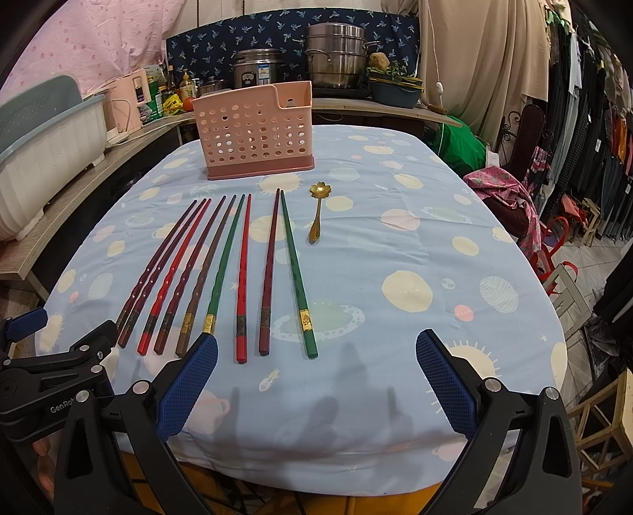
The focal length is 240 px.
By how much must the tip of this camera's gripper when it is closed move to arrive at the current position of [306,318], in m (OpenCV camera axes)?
(-0.010, 0.003, 0.057)

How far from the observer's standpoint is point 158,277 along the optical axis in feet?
0.736

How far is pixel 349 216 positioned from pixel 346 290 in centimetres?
11.1

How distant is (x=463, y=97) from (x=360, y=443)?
1610mm

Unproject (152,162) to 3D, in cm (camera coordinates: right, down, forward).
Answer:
(-58.1, -36.4, 66.3)

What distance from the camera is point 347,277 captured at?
0.727ft

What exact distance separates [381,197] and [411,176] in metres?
0.105

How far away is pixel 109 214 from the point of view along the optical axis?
1.082 ft

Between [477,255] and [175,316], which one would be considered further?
[477,255]

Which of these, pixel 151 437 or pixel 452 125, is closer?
pixel 151 437

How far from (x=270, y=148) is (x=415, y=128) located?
82.7 cm

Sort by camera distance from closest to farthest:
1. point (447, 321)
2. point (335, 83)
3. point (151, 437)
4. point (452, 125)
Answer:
point (151, 437) → point (447, 321) → point (452, 125) → point (335, 83)

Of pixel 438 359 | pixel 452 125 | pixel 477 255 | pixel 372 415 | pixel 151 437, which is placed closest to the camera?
pixel 151 437

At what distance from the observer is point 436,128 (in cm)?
88.8

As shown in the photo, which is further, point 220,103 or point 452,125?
point 452,125

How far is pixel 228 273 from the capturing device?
227mm

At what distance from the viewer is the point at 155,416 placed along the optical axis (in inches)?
2.14

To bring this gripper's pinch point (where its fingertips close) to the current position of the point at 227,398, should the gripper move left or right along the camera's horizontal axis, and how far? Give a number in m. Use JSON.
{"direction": "left", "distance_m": 0.064}

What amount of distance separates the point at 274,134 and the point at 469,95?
54.85 inches

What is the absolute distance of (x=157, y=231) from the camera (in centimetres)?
28.1

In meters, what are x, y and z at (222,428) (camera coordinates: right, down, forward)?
(-0.064, 0.109, 0.130)

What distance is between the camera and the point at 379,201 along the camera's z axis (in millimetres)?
309

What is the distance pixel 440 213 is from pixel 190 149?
0.601m

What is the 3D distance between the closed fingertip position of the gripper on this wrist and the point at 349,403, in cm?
6.1

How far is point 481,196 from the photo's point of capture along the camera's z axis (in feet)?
2.982

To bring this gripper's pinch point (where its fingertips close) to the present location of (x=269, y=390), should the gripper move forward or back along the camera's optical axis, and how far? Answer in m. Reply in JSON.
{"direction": "forward", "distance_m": 0.022}

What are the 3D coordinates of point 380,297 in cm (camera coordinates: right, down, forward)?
(5.4, 2.7, 20.6)
